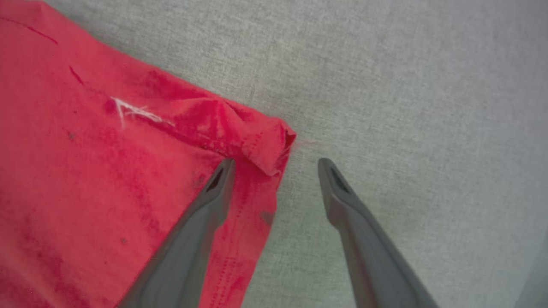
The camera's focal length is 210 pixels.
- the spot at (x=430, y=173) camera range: 14.2 centimeters
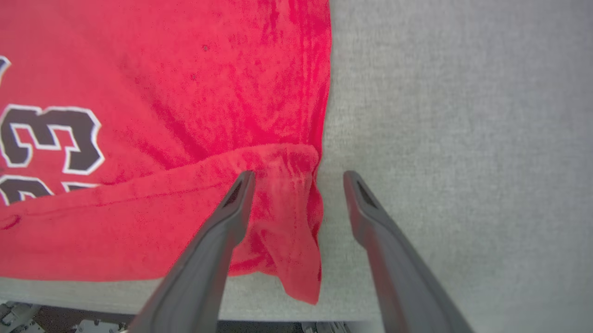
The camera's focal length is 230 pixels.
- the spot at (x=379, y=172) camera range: 13.2 centimeters
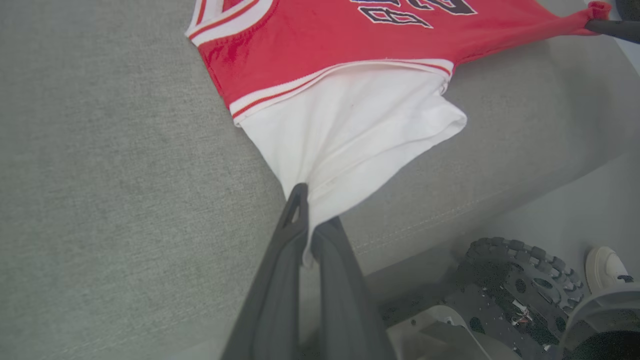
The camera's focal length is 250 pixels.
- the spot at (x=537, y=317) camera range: 46.7 centimeters
